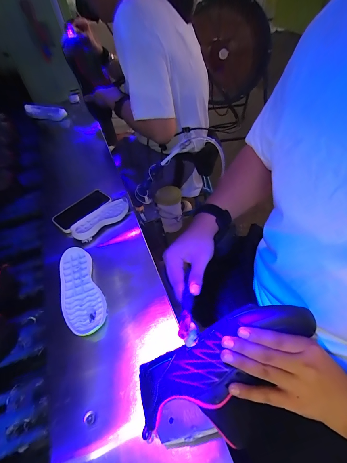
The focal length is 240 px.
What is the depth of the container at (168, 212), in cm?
75.0
